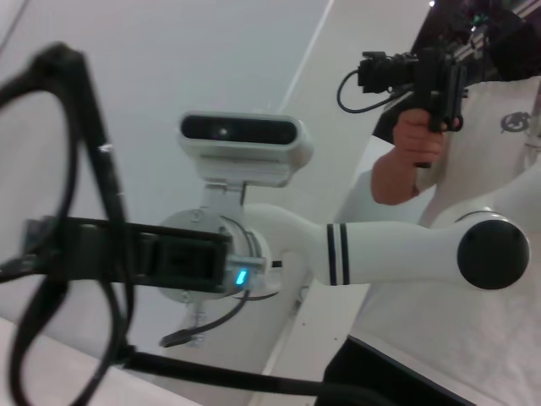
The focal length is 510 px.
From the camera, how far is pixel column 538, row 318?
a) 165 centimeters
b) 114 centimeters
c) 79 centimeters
c) 79 centimeters
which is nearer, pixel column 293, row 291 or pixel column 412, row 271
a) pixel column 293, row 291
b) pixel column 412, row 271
b) pixel column 412, row 271
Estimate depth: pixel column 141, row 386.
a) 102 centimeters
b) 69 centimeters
b) 69 centimeters
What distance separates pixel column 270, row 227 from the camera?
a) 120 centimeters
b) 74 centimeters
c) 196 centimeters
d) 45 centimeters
d) 45 centimeters
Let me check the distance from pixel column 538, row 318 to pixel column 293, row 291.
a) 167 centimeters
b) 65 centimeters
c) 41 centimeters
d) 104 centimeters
d) 104 centimeters
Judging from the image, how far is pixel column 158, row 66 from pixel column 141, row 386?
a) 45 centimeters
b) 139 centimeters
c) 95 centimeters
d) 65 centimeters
a) 45 centimeters
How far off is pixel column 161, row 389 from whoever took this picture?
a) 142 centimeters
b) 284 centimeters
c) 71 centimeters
c) 71 centimeters
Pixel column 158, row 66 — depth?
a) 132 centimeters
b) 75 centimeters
b) 75 centimeters
